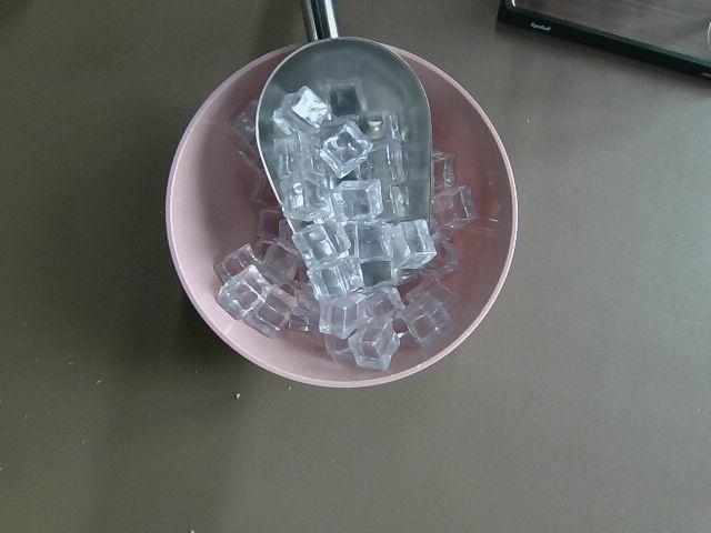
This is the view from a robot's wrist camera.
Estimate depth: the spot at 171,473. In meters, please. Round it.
0.36 m
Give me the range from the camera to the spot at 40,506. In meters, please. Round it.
0.36 m
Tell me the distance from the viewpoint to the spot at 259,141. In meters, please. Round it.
0.29 m
